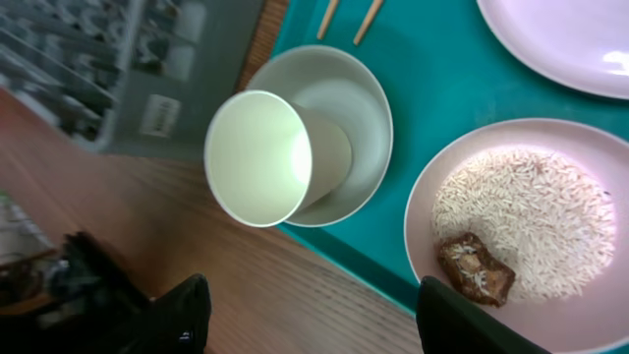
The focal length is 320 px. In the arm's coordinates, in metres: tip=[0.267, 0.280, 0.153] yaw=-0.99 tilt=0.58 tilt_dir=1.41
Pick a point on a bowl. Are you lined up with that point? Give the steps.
Bowl: at (577, 324)
Going straight down, the gripper lands at: (405, 215)
Offset right in the image ≈ 0.094 m
Offset up in the image ≈ -0.046 m
Image right, in the arm's axes = (cos(yaw), sin(yaw)) = (cos(-0.99), sin(-0.99)) = (0.549, -0.836)
Image up, in the arm's axes = (-sin(yaw), cos(yaw)) = (0.836, 0.549)
Move = offset right × image right + offset up × image up = 0.094 × (0.549, -0.836) + (-0.046) × (0.836, 0.549) = (0.013, -0.104) m
Goal = tip + move = (0.267, 0.280) + (0.013, -0.104) = (0.280, 0.176) m
Length of the move = √(0.013² + (-0.104)²) = 0.105 m
Lined up (within 0.02 m)? 0.105 ≥ 0.02, so no
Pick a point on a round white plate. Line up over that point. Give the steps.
Round white plate: at (564, 35)
Going straight down, the gripper lands at: (405, 215)
Offset right in the image ≈ 0.089 m
Offset up in the image ≈ 0.112 m
Image right, in the arm's axes = (cos(yaw), sin(yaw)) = (cos(-0.99), sin(-0.99)) = (0.549, -0.836)
Image up, in the arm's axes = (-sin(yaw), cos(yaw)) = (0.836, 0.549)
Move = offset right × image right + offset up × image up = 0.089 × (0.549, -0.836) + 0.112 × (0.836, 0.549) = (0.142, -0.013) m
Goal = tip + move = (0.267, 0.280) + (0.142, -0.013) = (0.409, 0.267) m
Length of the move = √(0.142² + (-0.013)²) = 0.143 m
Lined up before the move (within 0.02 m)? 0.143 ≥ 0.02, so no
